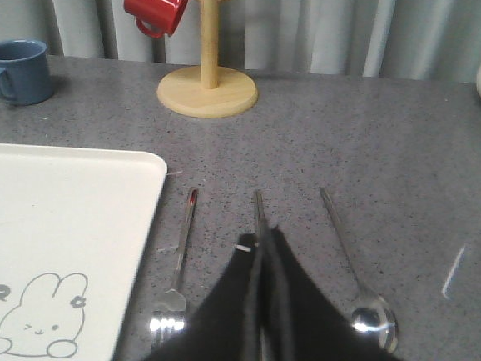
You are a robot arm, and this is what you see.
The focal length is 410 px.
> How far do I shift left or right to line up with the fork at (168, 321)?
0.069 m to the left
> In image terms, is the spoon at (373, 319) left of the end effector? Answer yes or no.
no
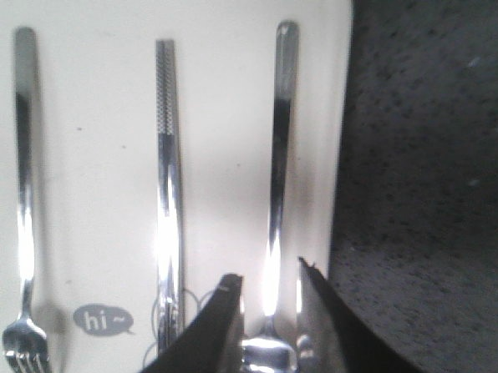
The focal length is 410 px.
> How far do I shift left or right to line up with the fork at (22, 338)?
0.123 m to the left
